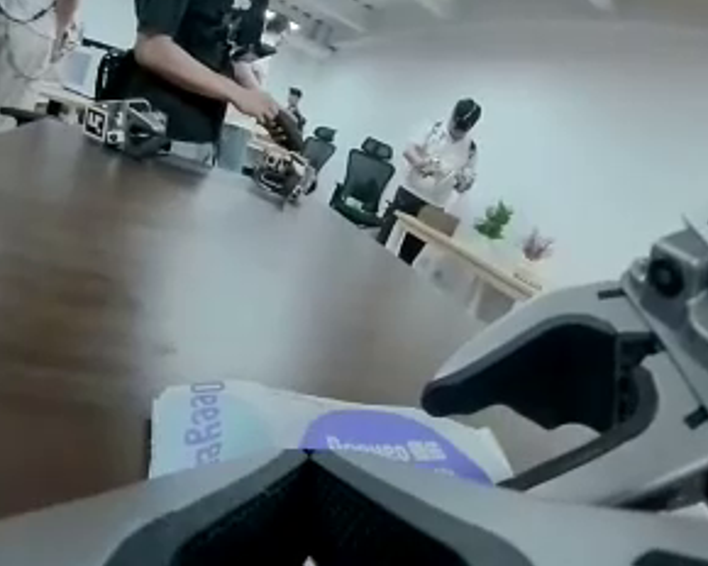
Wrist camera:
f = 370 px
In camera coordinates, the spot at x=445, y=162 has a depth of 2.3 meters.
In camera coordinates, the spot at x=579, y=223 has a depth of 2.2 meters.
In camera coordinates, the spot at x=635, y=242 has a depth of 2.0 meters.
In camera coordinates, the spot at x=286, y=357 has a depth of 0.3 meters.
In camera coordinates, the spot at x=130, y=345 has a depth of 0.2 meters.
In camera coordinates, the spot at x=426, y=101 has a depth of 3.4 meters.
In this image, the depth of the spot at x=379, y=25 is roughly 4.1 meters.
